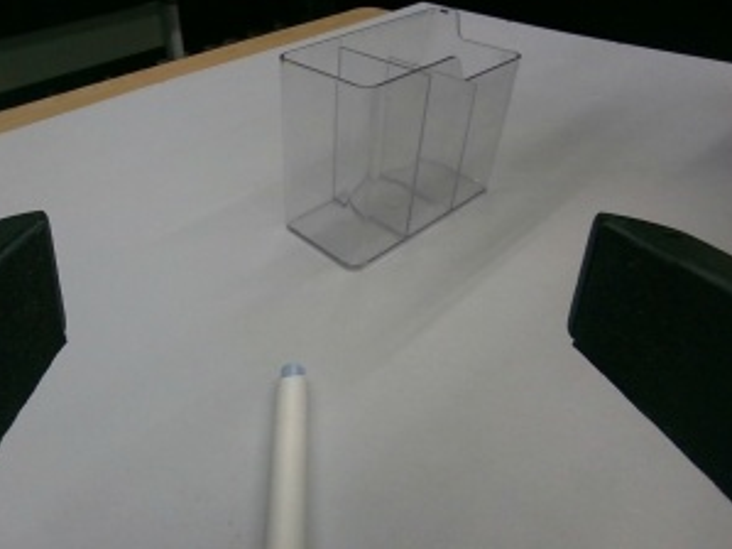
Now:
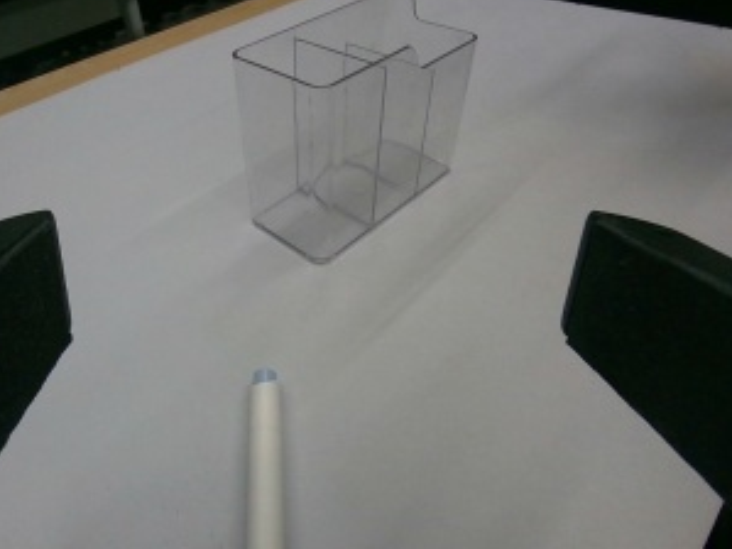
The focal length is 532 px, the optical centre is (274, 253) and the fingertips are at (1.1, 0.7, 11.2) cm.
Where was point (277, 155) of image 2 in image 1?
[315, 164]
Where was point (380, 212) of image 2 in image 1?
[415, 224]
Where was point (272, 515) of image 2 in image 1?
[295, 505]
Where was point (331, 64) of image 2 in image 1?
[375, 70]
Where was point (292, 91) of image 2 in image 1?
[334, 98]
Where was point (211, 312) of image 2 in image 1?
[241, 310]
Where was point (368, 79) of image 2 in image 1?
[411, 86]
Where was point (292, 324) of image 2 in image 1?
[322, 326]
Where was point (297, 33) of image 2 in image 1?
[342, 41]
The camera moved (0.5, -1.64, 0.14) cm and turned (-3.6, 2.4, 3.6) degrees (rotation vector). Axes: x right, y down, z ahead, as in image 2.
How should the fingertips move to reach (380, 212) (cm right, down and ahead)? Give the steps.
Same point in image 1: (415, 224)
Lens distortion: small
Corrected for the turn = (415, 224) rotated by (3.6, -2.4, -3.6) degrees = (389, 183)
Shift in y = 183 - 212 = -29 px
Pixels from centre = 183 - 253 = -70 px
Depth = (focal length · move down - pixels from centre · move ahead) / shift = (532 · (-1.64) - (-70) · 0.14) / (-29) = (-872.48 - (-9.8)) / (-29) = -862.68 / (-29) = 29.7 cm
Right of the camera = (x - centre x) · depth / focal length = (380 - 274) · 29.7 / 532 = 5.9 cm
Down from the camera = (y - centre y) · depth / focal length = (212 - 253) · 29.7 / 532 = -2.3 cm
From the fingertips = (right, down, depth) - fingertips = (5.9, -2.3, 29.7) - (1.1, 0.7, 11.2) = (4.8, -3.0, 18.5) cm
If I closed now, would that point be between the fingertips? no
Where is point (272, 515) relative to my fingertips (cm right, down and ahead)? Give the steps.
Same point in image 1: (295, 505)
Lens distortion: small
Corrected for the turn = (295, 505) rotated by (3.6, -2.4, -3.6) degrees = (287, 464)
Shift in y = 464 - 515 = -51 px
Pixels from centre = 464 - 253 = 211 px
Depth = (focal length · move down - pixels from centre · move ahead) / shift = (532 · (-1.64) - 211 · 0.14) / (-51) = (-872.48 - 29.54) / (-51) = -902.02 / (-51) = 17.7 cm
Right of the camera = (x - centre x) · depth / focal length = (272 - 274) · 17.7 / 532 = -0.1 cm
Down from the camera = (y - centre y) · depth / focal length = (515 - 253) · 17.7 / 532 = 8.7 cm
From the fingertips = (right, down, depth) - fingertips = (-0.1, 8.7, 17.7) - (1.1, 0.7, 11.2) = (-1.2, 8.0, 6.5) cm
If I closed now, would that point be between the fingertips? no
